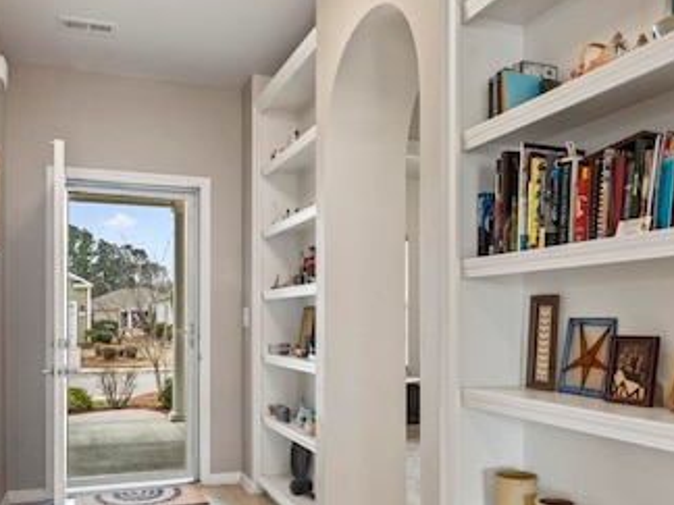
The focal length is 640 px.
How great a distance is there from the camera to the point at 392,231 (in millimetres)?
3157

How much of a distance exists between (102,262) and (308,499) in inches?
83.6

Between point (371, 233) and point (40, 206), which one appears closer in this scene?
point (371, 233)

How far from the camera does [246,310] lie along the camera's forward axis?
4356 millimetres

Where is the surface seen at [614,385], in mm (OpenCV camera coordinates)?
(732, 356, 1671)

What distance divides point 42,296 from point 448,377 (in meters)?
3.03

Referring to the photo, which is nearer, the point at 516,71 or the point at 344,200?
the point at 516,71

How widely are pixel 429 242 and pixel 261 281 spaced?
2.05m

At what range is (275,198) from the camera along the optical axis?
420 centimetres

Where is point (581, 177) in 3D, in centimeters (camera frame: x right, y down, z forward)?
(64, -19, 172)

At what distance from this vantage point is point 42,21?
3595 millimetres

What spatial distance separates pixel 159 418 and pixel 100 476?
543 millimetres

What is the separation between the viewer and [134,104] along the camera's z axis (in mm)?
4348

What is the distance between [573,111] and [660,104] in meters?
0.21

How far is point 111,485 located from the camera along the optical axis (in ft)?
13.5

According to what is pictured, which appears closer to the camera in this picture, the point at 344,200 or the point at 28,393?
the point at 344,200

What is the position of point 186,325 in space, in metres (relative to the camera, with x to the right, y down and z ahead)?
(-1.07, 0.53, 4.46)

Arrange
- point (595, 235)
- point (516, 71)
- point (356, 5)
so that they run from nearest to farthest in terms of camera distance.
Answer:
point (595, 235) < point (516, 71) < point (356, 5)

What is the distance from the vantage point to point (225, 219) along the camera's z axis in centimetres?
448

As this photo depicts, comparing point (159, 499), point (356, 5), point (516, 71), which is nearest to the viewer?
point (516, 71)

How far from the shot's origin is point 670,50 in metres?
1.44

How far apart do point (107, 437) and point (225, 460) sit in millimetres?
841

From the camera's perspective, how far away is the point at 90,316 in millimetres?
4257
